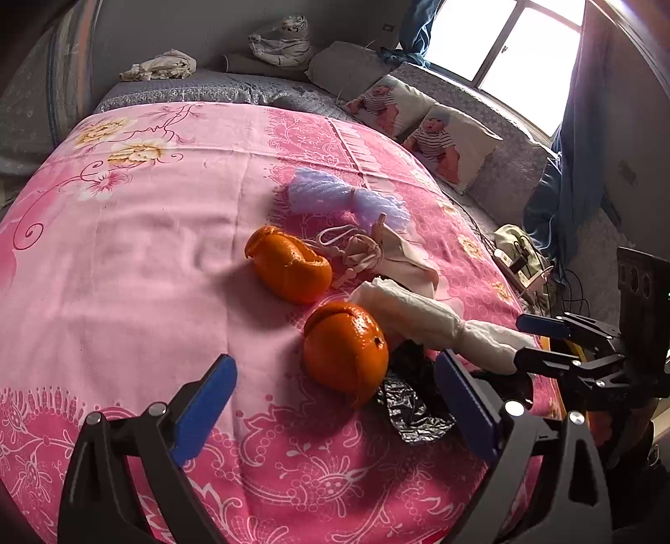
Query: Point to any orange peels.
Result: x=289, y=268
